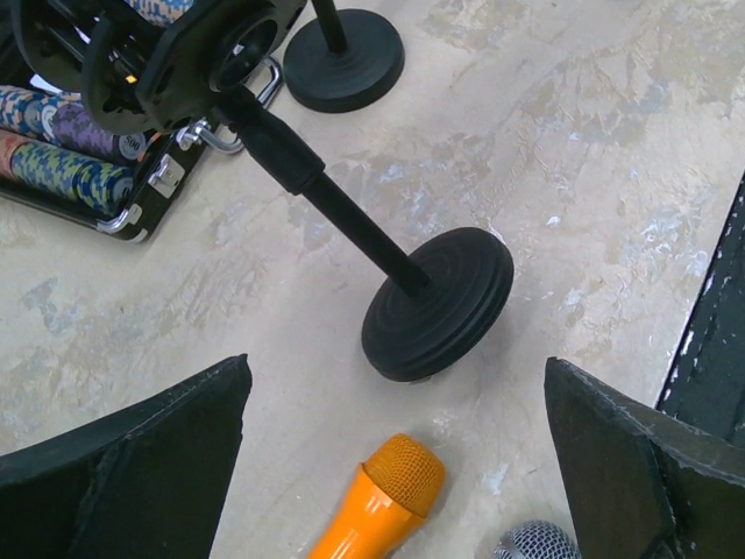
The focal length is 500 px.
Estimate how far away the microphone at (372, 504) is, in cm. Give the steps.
True size ≈ 4.2 cm
Edges: (348, 491), (415, 528)
Apparent size = √((415 - 348)² + (528 - 491)²) = 77 px
Distance from the camera = focal length × true size / apparent size = 500 × 4.2 / 77 = 27.3 cm
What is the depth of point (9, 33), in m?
0.47
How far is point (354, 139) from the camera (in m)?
0.42
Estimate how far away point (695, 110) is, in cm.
38.6
